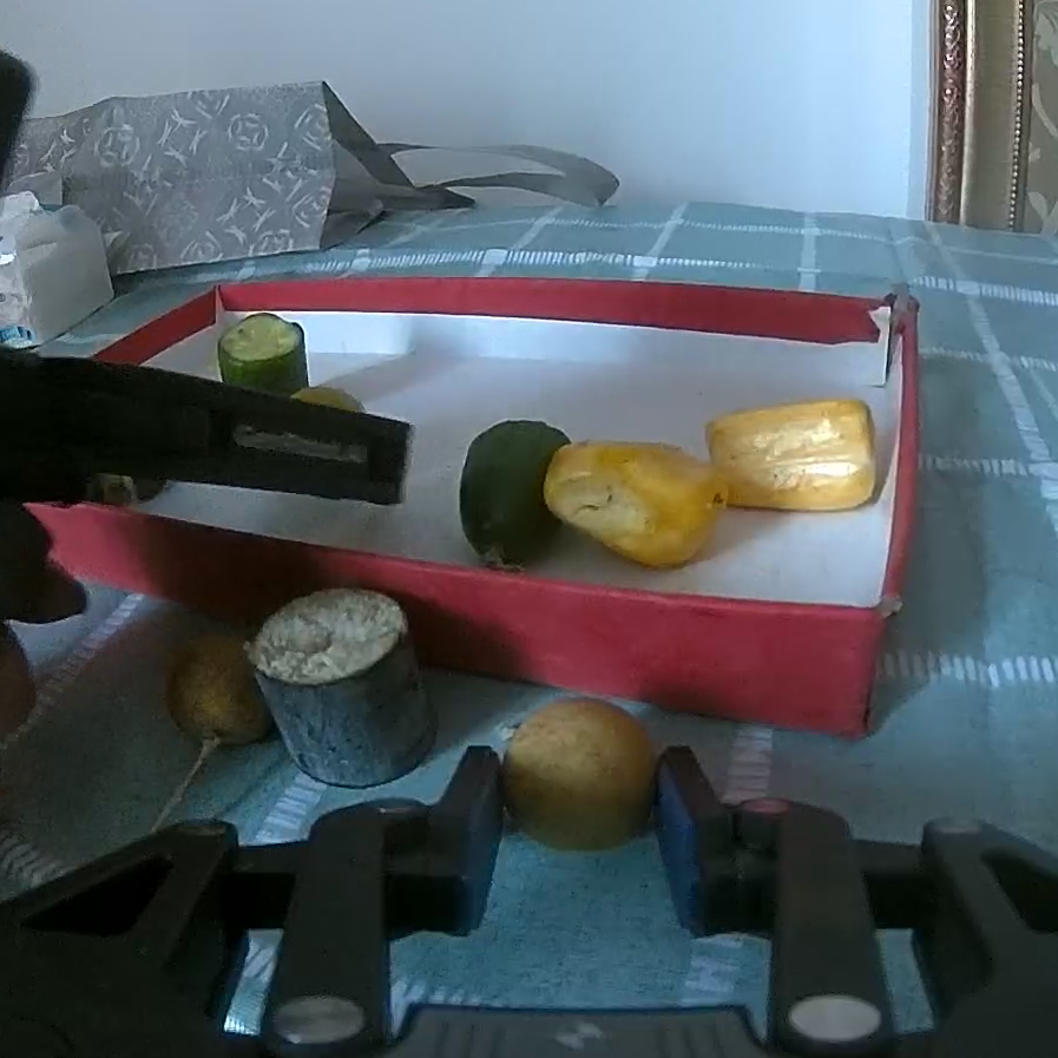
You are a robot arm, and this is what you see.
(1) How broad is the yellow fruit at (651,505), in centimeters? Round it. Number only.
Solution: 3
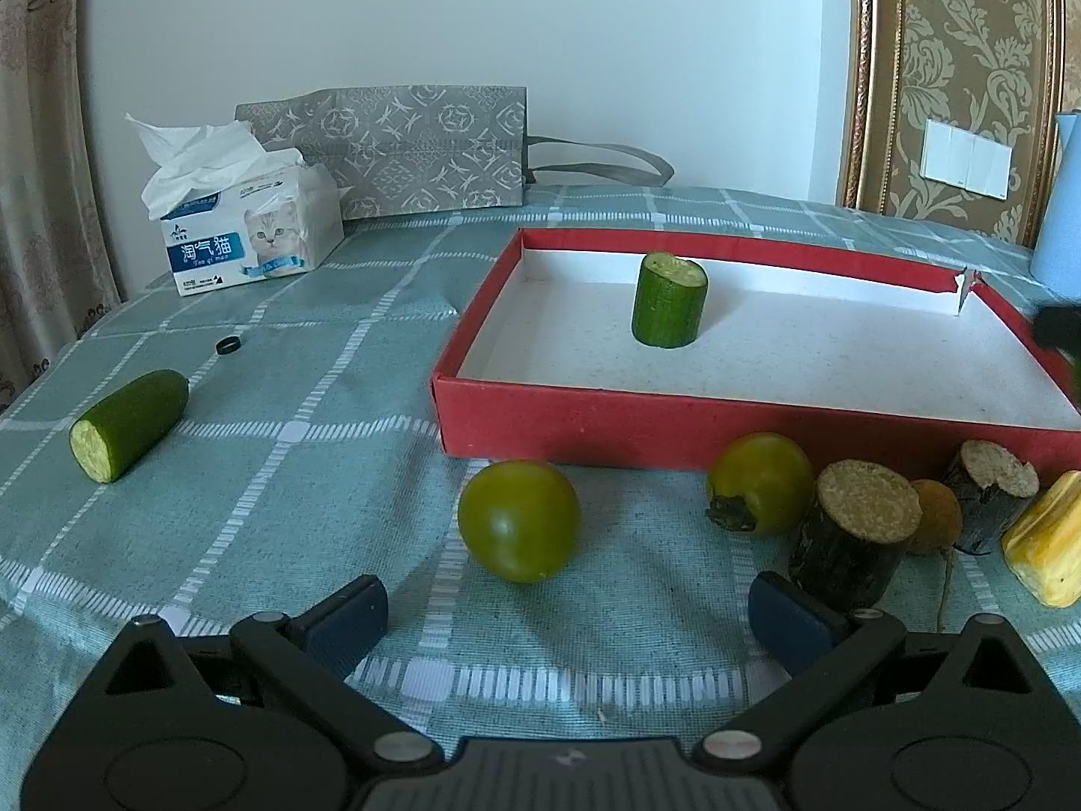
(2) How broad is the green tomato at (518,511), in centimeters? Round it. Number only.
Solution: 3
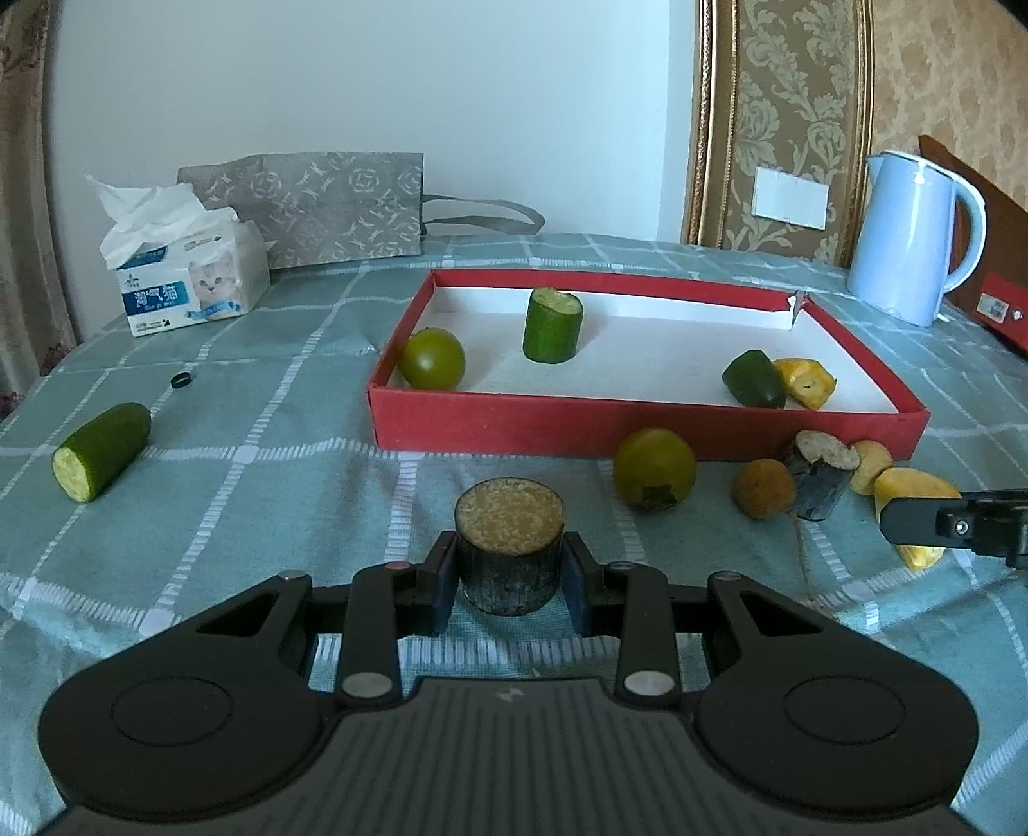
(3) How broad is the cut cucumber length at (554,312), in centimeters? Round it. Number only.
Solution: 3
